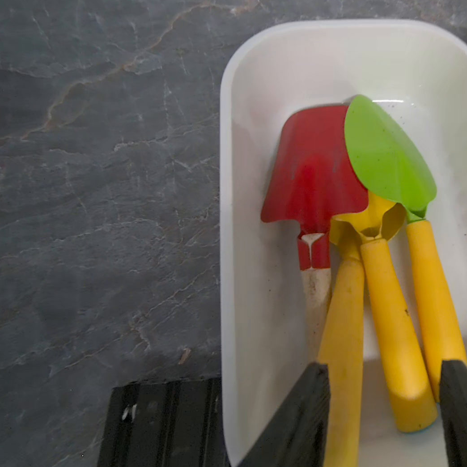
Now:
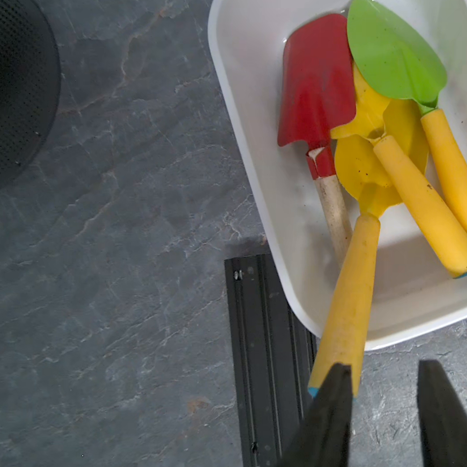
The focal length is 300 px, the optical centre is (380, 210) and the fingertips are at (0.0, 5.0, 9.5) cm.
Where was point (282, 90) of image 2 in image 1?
[275, 164]
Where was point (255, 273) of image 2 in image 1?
[159, 412]
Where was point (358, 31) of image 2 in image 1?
[356, 126]
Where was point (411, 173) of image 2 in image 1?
[394, 286]
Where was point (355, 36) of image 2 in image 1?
[351, 131]
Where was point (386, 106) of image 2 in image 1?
[386, 204]
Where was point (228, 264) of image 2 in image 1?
[119, 394]
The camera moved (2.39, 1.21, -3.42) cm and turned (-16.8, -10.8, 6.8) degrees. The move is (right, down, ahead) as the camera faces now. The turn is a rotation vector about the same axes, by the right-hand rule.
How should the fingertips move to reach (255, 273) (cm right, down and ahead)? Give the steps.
Match in image 1: (159, 412)
Lens distortion: small, but non-square pixels can throw off triangulation
Depth ≈ 22.9 cm
Right of the camera ≈ -9.5 cm
Down from the camera ≈ 4.5 cm
From the fingertips = (right, down, depth) − fingertips = (-9.5, 4.5, 22.9) − (0.0, 5.0, 9.5) = (-9.5, -0.5, 13.4) cm
Between the fingers? no
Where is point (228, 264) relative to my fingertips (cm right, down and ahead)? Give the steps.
Match in image 1: (119, 394)
Lens distortion: small, but non-square pixels can throw off triangulation
Depth ≈ 23.2 cm
Right of the camera ≈ -11.7 cm
Down from the camera ≈ 3.9 cm
From the fingertips = (right, down, depth) − fingertips = (-11.7, 3.9, 23.2) − (0.0, 5.0, 9.5) = (-11.7, -1.1, 13.7) cm
Between the fingers? no
